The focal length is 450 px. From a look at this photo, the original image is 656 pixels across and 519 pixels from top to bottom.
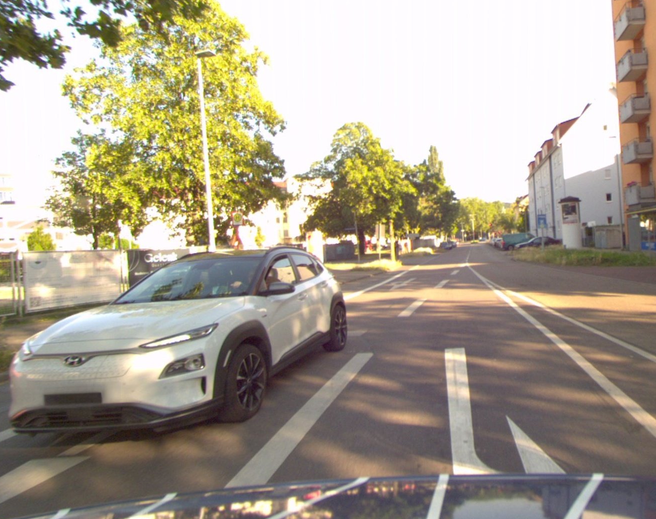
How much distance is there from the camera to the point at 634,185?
24522 millimetres

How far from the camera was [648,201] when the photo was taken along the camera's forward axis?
23856 millimetres

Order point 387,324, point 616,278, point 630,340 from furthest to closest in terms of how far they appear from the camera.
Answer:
point 616,278 > point 387,324 > point 630,340

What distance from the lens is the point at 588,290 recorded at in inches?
461

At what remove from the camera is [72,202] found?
28620mm

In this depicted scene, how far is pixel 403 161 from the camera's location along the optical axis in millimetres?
31343

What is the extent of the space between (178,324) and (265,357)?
33.2 inches

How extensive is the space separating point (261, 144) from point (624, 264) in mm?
17106

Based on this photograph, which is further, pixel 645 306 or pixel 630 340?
pixel 645 306

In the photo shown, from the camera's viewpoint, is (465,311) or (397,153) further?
(397,153)

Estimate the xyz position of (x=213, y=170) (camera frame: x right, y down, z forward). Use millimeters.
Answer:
(-4500, -3721, 20702)

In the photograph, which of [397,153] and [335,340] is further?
[397,153]

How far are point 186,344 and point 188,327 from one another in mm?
320

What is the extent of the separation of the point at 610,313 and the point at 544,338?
9.47ft

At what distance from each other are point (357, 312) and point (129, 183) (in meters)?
12.5

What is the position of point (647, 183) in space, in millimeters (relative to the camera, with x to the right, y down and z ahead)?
(20710, -4930, 25612)

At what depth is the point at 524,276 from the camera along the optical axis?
17548 mm

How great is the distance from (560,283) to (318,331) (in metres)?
11.5

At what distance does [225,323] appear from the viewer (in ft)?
14.7

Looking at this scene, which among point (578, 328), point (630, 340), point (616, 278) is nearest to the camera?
point (630, 340)

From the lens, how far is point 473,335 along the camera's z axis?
7203 millimetres

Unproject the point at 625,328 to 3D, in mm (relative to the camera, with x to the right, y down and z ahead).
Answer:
(4960, 1192, 6727)

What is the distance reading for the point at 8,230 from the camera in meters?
92.8
